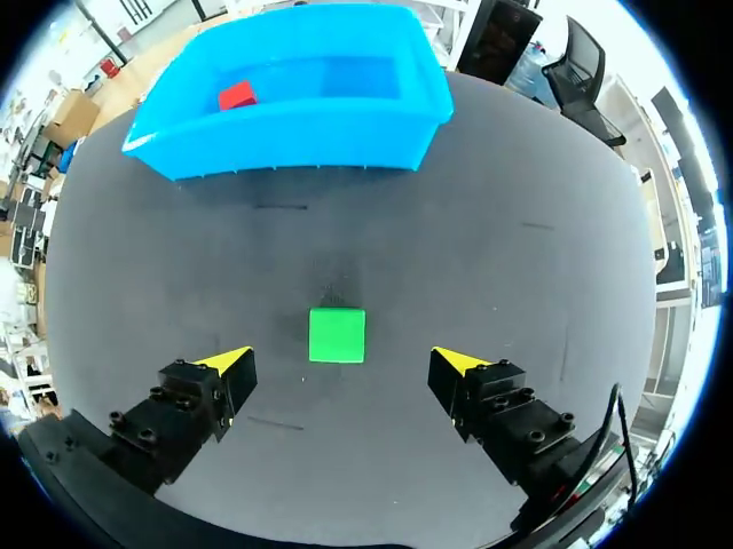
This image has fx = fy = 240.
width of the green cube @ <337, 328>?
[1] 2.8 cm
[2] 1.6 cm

1

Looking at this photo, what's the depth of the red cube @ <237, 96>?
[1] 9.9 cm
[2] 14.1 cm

2

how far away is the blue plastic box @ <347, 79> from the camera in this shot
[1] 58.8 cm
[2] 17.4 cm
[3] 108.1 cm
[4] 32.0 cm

2

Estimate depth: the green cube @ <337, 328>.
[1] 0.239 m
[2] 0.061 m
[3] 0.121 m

3

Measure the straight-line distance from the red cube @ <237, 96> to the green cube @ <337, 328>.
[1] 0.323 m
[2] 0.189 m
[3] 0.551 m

2

